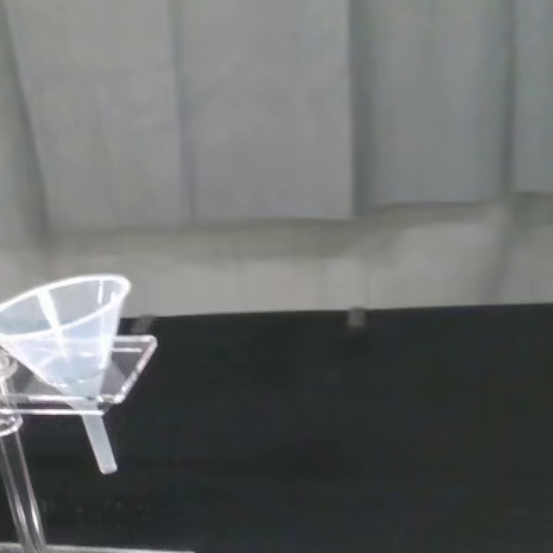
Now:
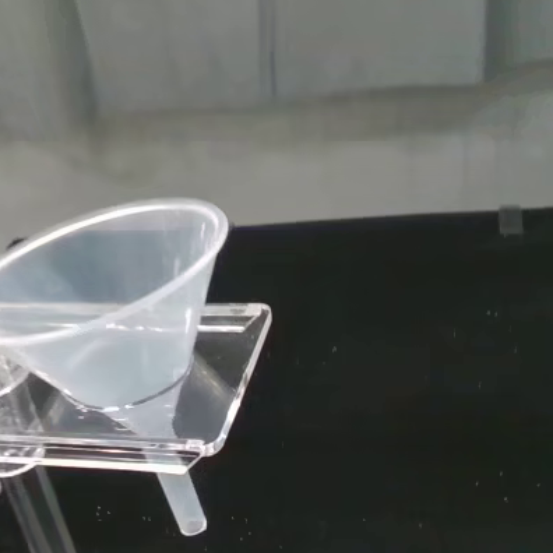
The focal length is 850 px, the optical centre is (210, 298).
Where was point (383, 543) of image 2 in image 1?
[237, 514]
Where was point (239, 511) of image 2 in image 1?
[143, 499]
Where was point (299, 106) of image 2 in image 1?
[214, 229]
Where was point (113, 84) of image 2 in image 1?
[63, 206]
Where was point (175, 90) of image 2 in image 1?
[114, 212]
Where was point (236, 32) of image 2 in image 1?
[163, 170]
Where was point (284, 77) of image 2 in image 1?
[201, 206]
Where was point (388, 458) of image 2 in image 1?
[247, 465]
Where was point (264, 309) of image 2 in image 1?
[152, 338]
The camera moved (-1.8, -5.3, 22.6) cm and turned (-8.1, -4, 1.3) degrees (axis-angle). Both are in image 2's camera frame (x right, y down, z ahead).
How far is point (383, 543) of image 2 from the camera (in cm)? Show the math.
Same point in image 1: (237, 514)
Lens distortion: small
With the camera's turn undone = (237, 514) rotated by (8.1, 4, -1.3) degrees = (299, 389)
Disparity in y = 389 - 543 = -154 px
Pixels from centre = 389 - 298 = 91 px
Depth = (focal length × move down - pixels from centre × move ahead) / disparity = (850 × (-5.3) - 91 × 22.6) / (-154) = (-4505 - 2056.6) / (-154) = -6561.6 / (-154) = 42.6 cm
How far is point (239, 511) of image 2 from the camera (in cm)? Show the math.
Same point in image 1: (143, 499)
Lens distortion: small
With the camera's turn undone = (143, 499) rotated by (8.1, 4, -1.3) degrees = (207, 376)
Disparity in y = 376 - 511 = -135 px
Pixels from centre = 376 - 298 = 78 px
Depth = (focal length × move down - pixels from centre × move ahead) / disparity = (850 × (-5.3) - 78 × 22.6) / (-135) = (-4505 - 1762.8) / (-135) = -6267.8 / (-135) = 46.4 cm
